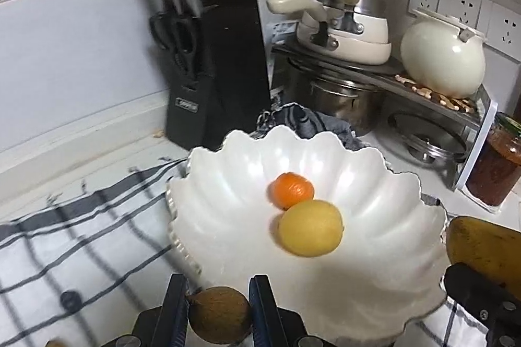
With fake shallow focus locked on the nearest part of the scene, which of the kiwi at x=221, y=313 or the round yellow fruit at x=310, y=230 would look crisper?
the kiwi
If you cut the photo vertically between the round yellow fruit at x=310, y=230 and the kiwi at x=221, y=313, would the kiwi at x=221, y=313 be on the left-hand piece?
yes
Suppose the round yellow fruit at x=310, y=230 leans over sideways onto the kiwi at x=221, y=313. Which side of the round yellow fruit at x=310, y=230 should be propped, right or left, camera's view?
left
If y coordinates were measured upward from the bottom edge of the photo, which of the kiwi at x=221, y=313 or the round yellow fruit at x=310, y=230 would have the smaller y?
the kiwi
